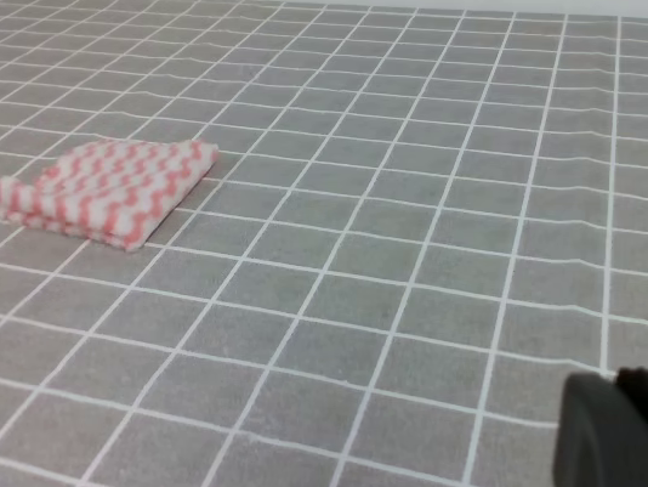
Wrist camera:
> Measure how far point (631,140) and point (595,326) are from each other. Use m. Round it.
0.17 meters.
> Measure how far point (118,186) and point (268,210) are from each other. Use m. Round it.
0.08 meters.
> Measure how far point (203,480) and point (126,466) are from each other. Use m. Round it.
0.03 meters.
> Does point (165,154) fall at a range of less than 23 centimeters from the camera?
No.
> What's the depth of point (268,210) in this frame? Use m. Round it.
0.38 meters.
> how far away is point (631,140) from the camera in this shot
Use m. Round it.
0.42 meters.
